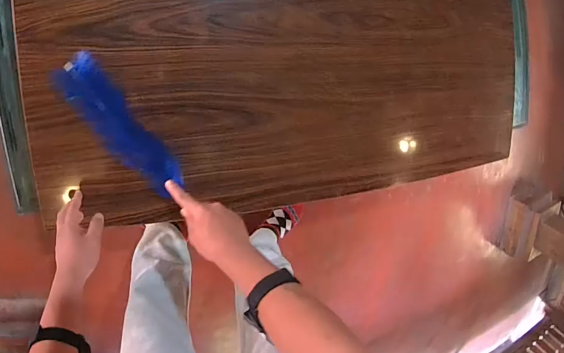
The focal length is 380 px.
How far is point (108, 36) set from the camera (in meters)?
0.52

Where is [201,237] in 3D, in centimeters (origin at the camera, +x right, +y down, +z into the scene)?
(-11.4, 8.8, 54.0)

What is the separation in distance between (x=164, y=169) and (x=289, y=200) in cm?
25.7

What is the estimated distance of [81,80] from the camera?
51.8cm

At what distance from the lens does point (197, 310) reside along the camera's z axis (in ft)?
3.94

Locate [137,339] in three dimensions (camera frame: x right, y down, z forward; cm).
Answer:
(-24.2, 30.4, 61.9)

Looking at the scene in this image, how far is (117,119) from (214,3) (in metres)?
0.25

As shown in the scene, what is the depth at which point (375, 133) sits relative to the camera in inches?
29.16

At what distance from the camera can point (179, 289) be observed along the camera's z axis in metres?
0.84

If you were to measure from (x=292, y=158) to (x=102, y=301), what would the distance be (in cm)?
86.7

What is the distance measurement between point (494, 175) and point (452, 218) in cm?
35.2

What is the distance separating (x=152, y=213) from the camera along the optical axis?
2.104ft

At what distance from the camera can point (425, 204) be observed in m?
1.37

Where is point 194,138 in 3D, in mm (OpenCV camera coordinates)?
(-143, -62, 610)

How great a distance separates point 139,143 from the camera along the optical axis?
57.7cm

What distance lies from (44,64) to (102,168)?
7.78 inches

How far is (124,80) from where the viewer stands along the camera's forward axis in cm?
54.5

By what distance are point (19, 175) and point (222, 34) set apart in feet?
2.34
